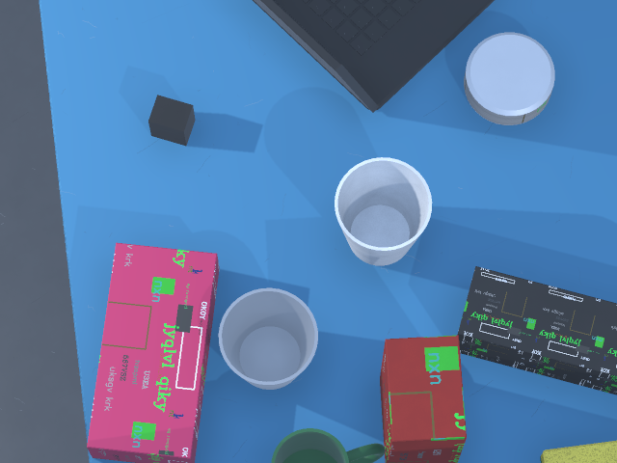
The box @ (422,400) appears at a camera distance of 6.0 feet.
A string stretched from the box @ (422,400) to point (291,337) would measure 0.7 feet.
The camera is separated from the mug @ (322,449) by 6.5 feet.
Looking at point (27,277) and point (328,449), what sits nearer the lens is point (328,449).
